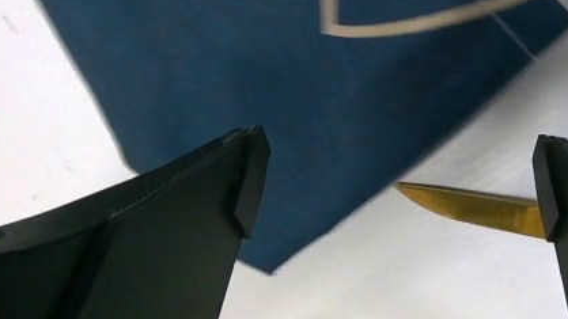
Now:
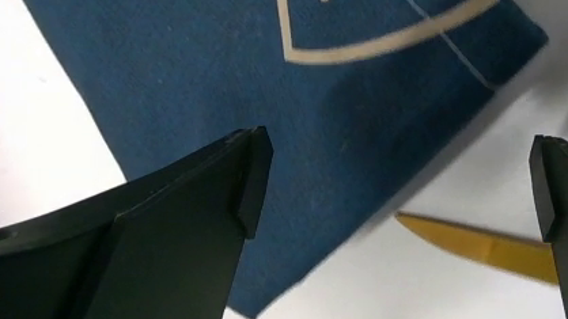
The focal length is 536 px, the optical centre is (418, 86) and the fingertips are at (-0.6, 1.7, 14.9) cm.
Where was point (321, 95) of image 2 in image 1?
[361, 64]
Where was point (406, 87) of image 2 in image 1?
[454, 55]
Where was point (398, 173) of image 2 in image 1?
[442, 127]
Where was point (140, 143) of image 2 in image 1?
[146, 111]
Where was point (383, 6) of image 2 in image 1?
out of view
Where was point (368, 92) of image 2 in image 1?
[413, 60]
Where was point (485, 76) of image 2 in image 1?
[528, 47]
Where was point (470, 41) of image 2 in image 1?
[517, 19]
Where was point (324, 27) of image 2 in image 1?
[370, 6]
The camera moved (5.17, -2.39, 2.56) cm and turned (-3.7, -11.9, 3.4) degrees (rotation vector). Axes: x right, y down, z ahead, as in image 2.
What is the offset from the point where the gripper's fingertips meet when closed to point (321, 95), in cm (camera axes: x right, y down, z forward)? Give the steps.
Match in image 1: (361, 64)
Lens distortion: small
With the camera's turn undone = (361, 64) rotated by (3.7, 11.9, -3.4) degrees = (470, 29)
Parallax in x = 470 - 321 = 149 px
Pixels from centre = 470 - 418 = 52 px
Depth = (focal length × move right - pixels from centre × move ahead) / parallax = (536 × 5.17 - 52 × 2.56) / 149 = (2771.12 - 133.12) / 149 = 2638 / 149 = 17.7 cm
Right of the camera = (x - centre x) × depth / focal length = (321 - 418) × 17.7 / 536 = -3.2 cm
Down from the camera = (y - centre y) × depth / focal length = (95 - 86) × 17.7 / 536 = 0.3 cm
From the fingertips = (right, down, depth) - fingertips = (-3.2, 0.3, 17.7) - (-0.6, 1.7, 14.9) = (-2.6, -1.4, 2.8) cm
Is that point where the fingertips would close? no
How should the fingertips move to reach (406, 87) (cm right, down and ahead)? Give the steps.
Match in image 1: (454, 55)
Lens distortion: small
With the camera's turn undone = (454, 55) rotated by (3.7, 11.9, -3.4) degrees = (567, 13)
Parallax in x = 567 - 406 = 161 px
Pixels from centre = 567 - 418 = 149 px
Depth = (focal length × move right - pixels from centre × move ahead) / parallax = (536 × 5.17 - 149 × 2.56) / 161 = (2771.12 - 381.44) / 161 = 2389.68 / 161 = 14.8 cm
Right of the camera = (x - centre x) × depth / focal length = (406 - 418) × 14.8 / 536 = -0.3 cm
Down from the camera = (y - centre y) × depth / focal length = (87 - 86) × 14.8 / 536 = 0.0 cm
From the fingertips = (right, down, depth) - fingertips = (-0.3, 0.0, 14.8) - (-0.6, 1.7, 14.9) = (0.3, -1.7, -0.1) cm
Is that point where the fingertips would close? maybe
